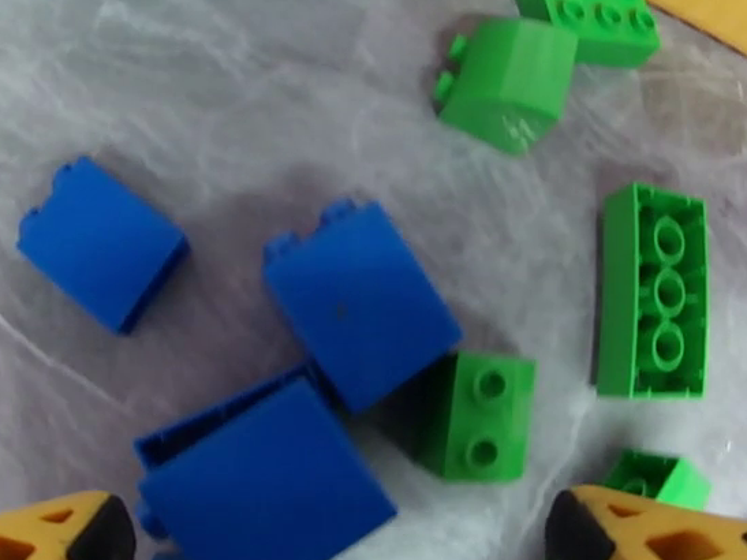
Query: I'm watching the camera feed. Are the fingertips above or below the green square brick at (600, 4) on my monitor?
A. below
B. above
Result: A
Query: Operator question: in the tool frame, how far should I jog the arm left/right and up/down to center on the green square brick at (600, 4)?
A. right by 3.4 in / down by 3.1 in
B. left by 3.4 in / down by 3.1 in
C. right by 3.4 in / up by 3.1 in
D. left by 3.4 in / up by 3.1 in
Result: C
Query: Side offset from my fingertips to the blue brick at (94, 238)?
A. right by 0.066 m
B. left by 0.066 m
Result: B
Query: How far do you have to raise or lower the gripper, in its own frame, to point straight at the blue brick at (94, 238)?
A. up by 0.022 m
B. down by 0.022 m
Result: A
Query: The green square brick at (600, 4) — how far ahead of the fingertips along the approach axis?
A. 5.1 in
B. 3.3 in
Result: A
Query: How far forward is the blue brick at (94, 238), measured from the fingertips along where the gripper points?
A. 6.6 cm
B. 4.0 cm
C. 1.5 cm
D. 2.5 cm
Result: A
